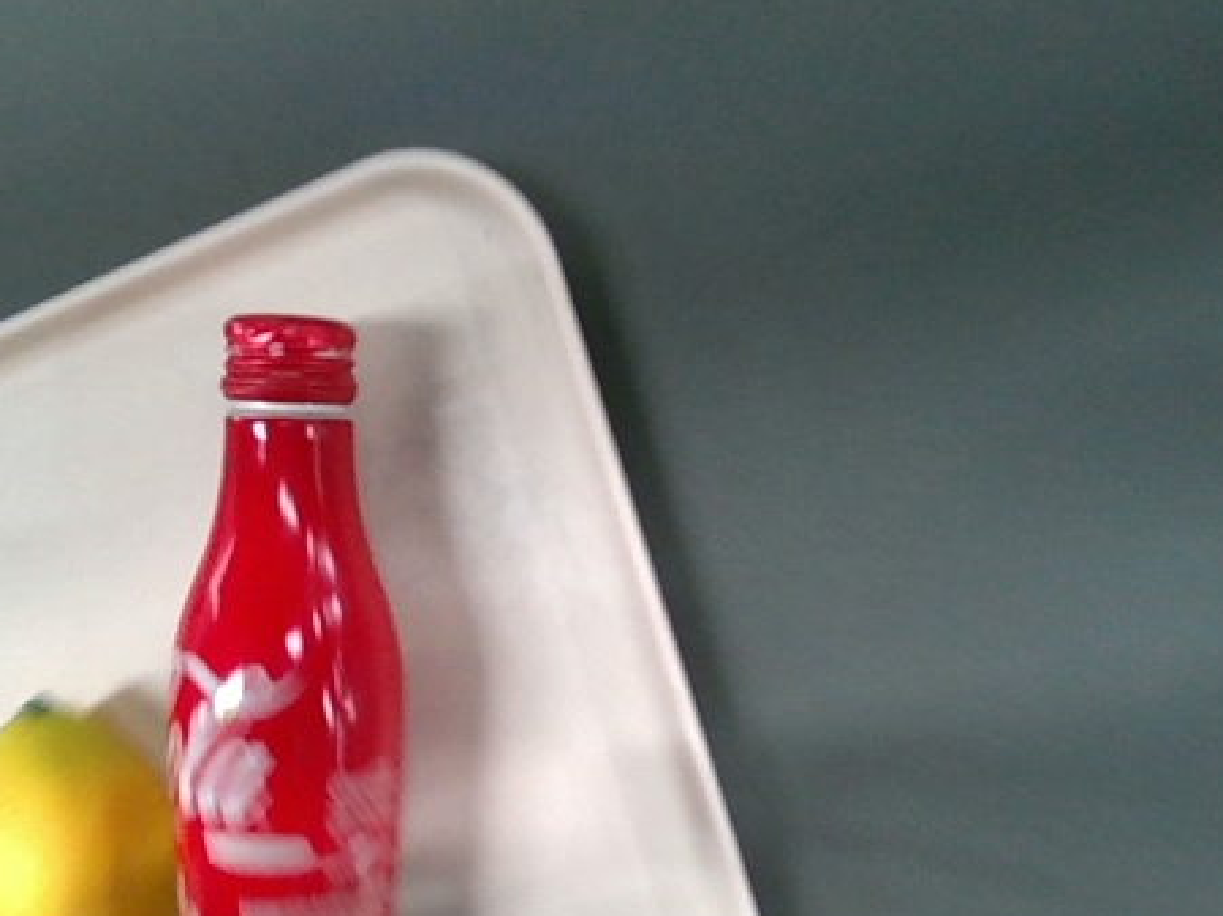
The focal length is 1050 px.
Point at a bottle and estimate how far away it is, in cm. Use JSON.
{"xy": [284, 822], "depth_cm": 21.5}
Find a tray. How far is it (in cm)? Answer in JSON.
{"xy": [547, 740], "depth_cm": 25.4}
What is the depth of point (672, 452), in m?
0.24
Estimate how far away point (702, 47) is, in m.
0.23
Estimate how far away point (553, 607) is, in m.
0.25
